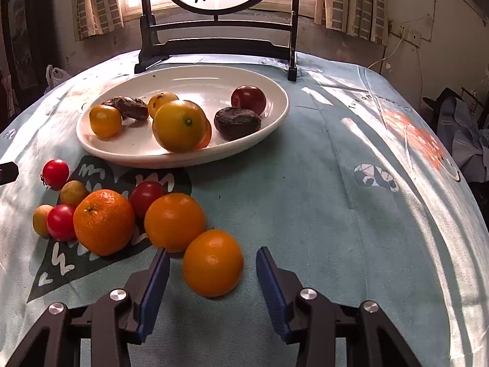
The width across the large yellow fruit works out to 3.7cm.
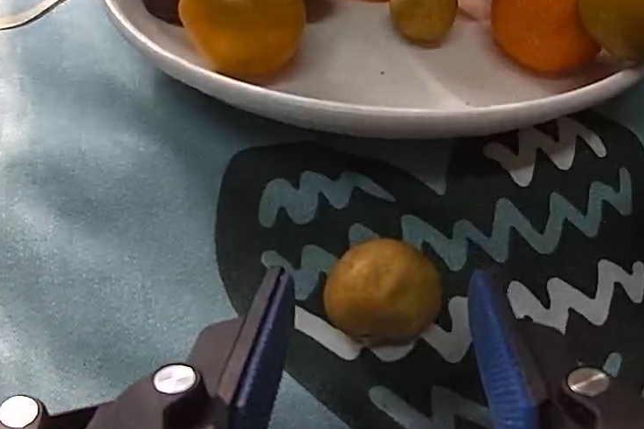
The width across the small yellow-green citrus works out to 2.8cm.
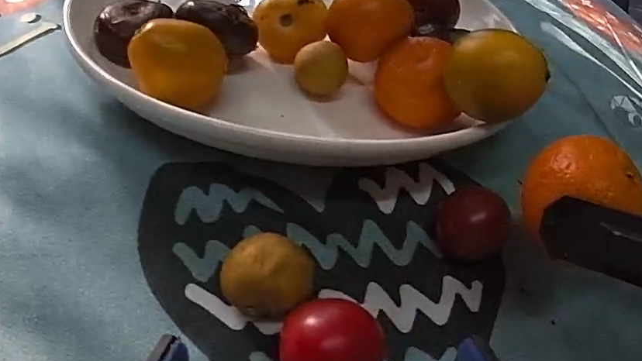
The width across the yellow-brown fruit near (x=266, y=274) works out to 2.9cm.
